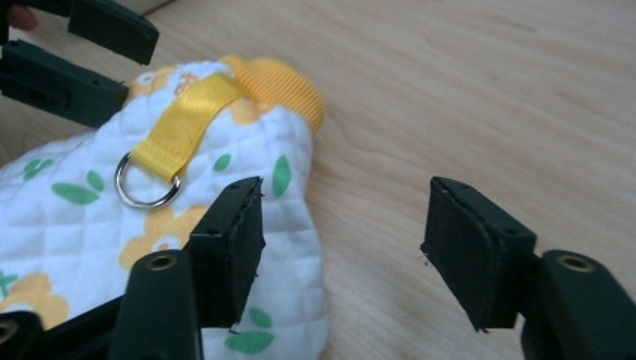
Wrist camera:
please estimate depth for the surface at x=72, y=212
Approx. 10.9 centimetres

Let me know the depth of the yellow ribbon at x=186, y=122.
Approx. 11.6 centimetres

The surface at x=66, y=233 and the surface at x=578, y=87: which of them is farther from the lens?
The surface at x=578, y=87

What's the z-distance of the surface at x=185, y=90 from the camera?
Approx. 12.1 centimetres

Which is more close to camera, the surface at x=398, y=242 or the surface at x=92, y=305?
The surface at x=92, y=305

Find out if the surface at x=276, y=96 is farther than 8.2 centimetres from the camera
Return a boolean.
True

